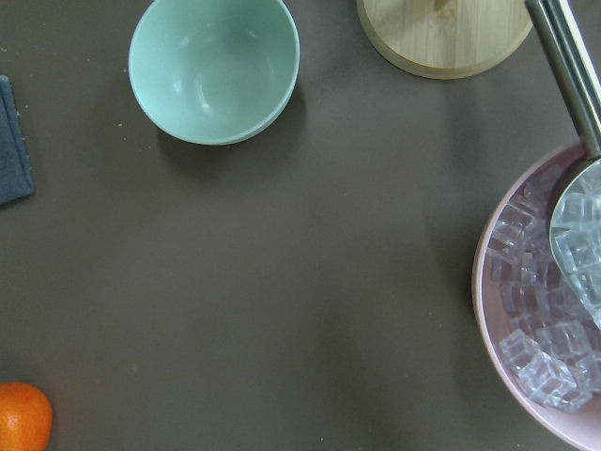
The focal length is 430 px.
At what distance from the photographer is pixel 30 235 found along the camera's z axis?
15.83 inches

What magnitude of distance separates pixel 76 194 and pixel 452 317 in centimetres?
34.8

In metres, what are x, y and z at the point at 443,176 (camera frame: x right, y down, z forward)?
(0.118, -0.040, 0.361)

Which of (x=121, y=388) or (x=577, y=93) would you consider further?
(x=121, y=388)

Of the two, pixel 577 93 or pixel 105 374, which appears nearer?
pixel 577 93

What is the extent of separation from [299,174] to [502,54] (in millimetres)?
194

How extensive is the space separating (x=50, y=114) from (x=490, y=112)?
0.396 meters

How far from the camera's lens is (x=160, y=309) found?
0.382 meters

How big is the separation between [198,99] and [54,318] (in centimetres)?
23.7

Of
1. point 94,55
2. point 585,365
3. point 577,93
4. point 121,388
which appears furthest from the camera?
point 94,55

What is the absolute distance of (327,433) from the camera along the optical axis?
0.359 meters

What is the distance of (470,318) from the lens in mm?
351

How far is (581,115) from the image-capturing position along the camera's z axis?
0.237 metres

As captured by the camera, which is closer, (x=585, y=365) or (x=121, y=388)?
(x=585, y=365)

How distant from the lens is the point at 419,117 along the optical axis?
36.7cm

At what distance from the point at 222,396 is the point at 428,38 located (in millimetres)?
348

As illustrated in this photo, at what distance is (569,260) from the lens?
26.1 centimetres

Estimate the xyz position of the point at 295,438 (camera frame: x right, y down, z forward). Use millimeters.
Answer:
(-5, 178, 361)

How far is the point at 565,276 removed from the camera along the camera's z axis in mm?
263

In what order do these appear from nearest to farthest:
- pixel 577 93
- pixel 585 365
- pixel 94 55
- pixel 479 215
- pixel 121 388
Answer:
pixel 577 93 < pixel 585 365 < pixel 479 215 < pixel 121 388 < pixel 94 55

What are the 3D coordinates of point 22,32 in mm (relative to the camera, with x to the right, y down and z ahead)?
(-270, -185, 417)

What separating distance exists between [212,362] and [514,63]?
1.176ft

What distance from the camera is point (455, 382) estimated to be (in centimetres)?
34.9
